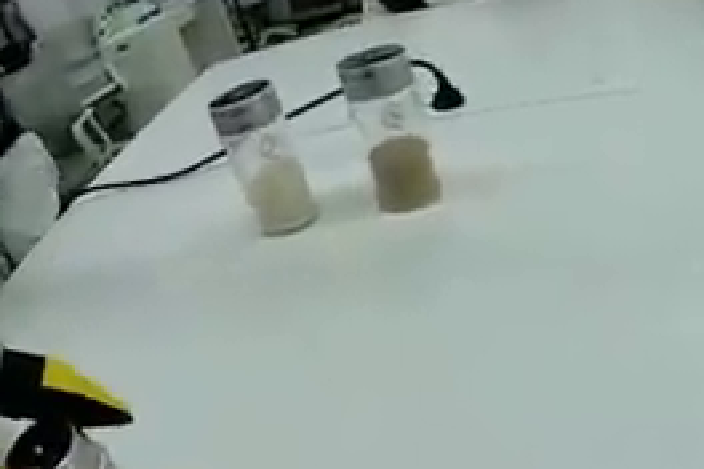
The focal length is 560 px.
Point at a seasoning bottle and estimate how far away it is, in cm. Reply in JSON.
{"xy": [246, 115], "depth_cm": 40.4}
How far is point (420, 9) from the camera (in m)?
1.134
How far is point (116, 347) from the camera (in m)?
0.409
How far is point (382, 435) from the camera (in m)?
0.280
